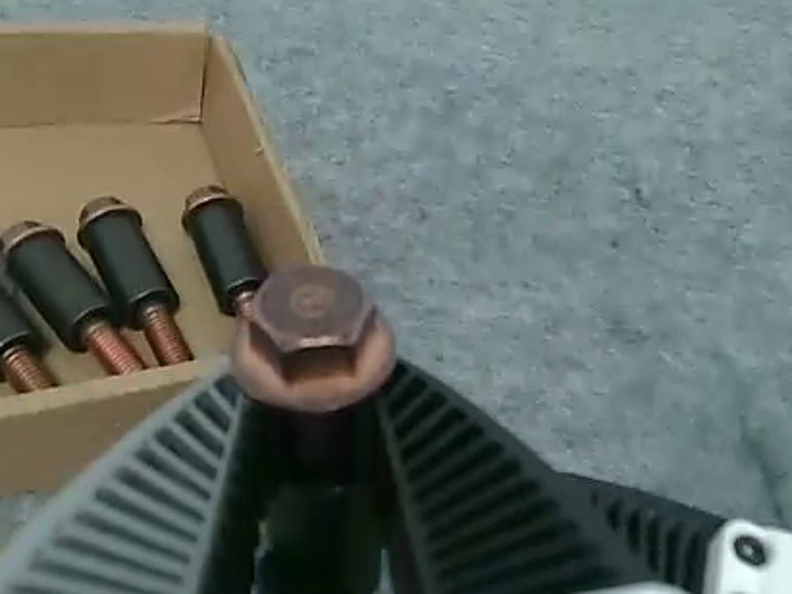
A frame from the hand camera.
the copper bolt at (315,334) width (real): 2.0 centimetres
